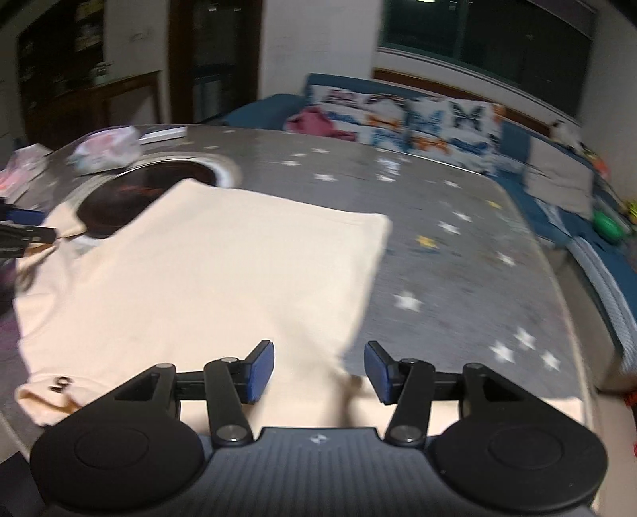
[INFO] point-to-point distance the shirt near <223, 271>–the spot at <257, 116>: 50 inches
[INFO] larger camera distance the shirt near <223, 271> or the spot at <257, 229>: the spot at <257, 229>
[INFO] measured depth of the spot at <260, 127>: 49 inches
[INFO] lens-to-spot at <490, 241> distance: 14 inches
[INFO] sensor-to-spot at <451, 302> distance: 10 inches
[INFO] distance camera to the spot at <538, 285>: 12 inches
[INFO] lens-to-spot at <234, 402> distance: 3 inches
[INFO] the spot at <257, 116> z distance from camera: 49 inches
